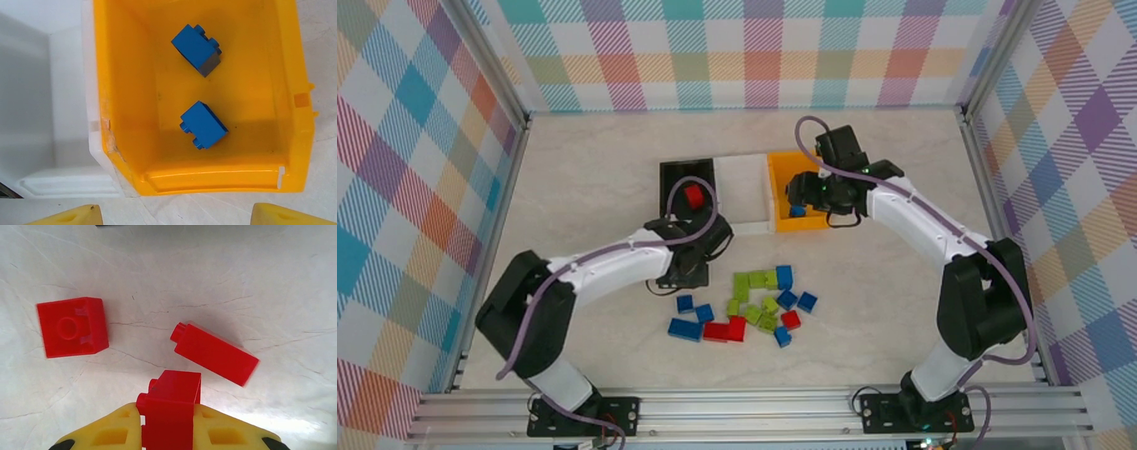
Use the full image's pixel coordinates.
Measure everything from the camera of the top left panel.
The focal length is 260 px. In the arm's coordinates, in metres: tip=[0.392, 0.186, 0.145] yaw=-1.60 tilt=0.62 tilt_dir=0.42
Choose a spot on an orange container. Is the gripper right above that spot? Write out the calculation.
Orange container: at (292, 81)
Going straight down, the gripper lands at: (213, 182)
Error right in the image ≈ 0.047 m
Error up in the image ≈ 0.058 m
Image right, in the arm's axes = (cos(yaw), sin(yaw)) = (cos(-1.60), sin(-1.60)) = (-0.029, -1.000)
Image up, in the arm's axes = (-sin(yaw), cos(yaw)) = (1.000, -0.029)
Move = error right × image right + error up × image up = 0.047 × (-0.029, -1.000) + 0.058 × (1.000, -0.029) = (0.057, -0.049) m
New position = tip + move = (0.392, 0.186) + (0.057, -0.049) = (0.449, 0.137) m
Distance to move = √(0.057² + (-0.049)²) = 0.075 m
Lined up (within 0.02 m)? 0.075 ≥ 0.02, so no
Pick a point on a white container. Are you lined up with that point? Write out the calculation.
White container: at (24, 94)
Going straight down, the gripper lands at: (213, 182)
Error right in the image ≈ -0.170 m
Error up in the image ≈ 0.073 m
Image right, in the arm's axes = (cos(yaw), sin(yaw)) = (cos(-1.60), sin(-1.60)) = (-0.029, -1.000)
Image up, in the arm's axes = (-sin(yaw), cos(yaw)) = (1.000, -0.029)
Move = error right × image right + error up × image up = -0.170 × (-0.029, -1.000) + 0.073 × (1.000, -0.029) = (0.078, 0.168) m
New position = tip + move = (0.392, 0.186) + (0.078, 0.168) = (0.470, 0.354) m
Distance to move = √(0.078² + 0.168²) = 0.185 m
Lined up (within 0.02 m)? 0.185 ≥ 0.02, so no
